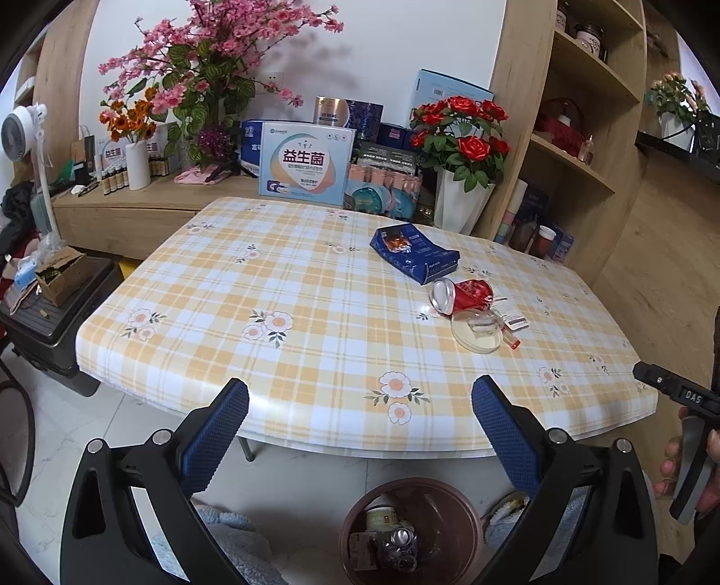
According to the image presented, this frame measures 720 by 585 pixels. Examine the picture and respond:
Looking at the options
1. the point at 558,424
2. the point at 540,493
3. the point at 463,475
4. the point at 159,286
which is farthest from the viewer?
the point at 463,475

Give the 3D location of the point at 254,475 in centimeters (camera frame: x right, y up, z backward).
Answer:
(-27.2, -46.2, -58.2)

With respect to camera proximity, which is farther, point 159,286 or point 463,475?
point 463,475

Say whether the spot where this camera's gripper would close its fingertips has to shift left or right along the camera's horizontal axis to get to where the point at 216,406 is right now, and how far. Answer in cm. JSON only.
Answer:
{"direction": "left", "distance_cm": 4.8}

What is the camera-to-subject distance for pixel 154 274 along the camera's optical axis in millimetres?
382

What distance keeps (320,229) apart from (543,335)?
0.516 meters

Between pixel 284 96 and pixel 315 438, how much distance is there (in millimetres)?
969

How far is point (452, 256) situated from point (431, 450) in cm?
37.1

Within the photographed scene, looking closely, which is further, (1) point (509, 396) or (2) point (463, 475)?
(2) point (463, 475)

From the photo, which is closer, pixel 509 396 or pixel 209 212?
pixel 509 396

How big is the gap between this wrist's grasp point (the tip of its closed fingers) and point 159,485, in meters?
0.101

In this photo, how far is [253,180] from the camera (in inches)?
35.81

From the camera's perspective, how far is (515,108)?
572 millimetres

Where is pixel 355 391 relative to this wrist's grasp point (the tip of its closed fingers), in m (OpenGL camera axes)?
(-0.003, -0.070, -0.170)

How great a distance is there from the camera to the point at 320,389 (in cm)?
29.4

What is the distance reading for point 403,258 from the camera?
52.3 centimetres

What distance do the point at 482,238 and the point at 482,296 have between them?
44.5 cm

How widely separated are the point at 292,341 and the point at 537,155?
1.133 m

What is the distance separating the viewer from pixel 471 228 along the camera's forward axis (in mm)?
783

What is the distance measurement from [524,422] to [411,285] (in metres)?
0.424

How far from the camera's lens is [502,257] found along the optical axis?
2.233ft

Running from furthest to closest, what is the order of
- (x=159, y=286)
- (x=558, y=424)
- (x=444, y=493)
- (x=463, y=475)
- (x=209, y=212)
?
(x=463, y=475) > (x=209, y=212) > (x=444, y=493) > (x=159, y=286) > (x=558, y=424)

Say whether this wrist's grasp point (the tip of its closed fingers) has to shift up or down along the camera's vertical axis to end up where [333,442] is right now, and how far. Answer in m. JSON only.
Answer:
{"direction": "down", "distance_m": 0.116}

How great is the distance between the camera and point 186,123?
2.399 feet

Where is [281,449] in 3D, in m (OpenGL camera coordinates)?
(-0.209, -0.412, -0.660)

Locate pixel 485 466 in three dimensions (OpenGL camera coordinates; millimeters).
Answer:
(402, -528, -691)

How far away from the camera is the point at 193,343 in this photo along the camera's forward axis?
302mm
